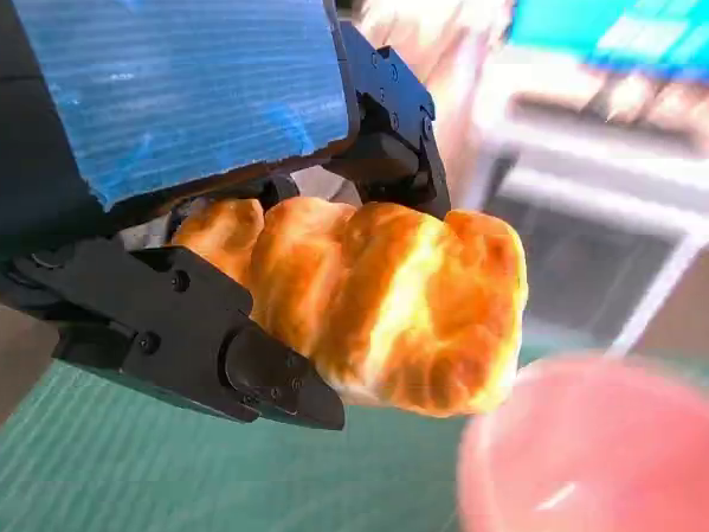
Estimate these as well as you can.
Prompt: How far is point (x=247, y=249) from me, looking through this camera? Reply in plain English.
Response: Around 12.4 centimeters.

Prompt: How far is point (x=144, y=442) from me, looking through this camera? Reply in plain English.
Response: Around 27.1 centimeters.

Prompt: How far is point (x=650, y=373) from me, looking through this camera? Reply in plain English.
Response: Around 24.8 centimeters.

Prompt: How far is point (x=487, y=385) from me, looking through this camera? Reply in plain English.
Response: Around 11.0 centimeters.

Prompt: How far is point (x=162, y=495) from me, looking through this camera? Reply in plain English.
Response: Around 24.6 centimeters.

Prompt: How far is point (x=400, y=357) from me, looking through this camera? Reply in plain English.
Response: Around 11.6 centimeters.

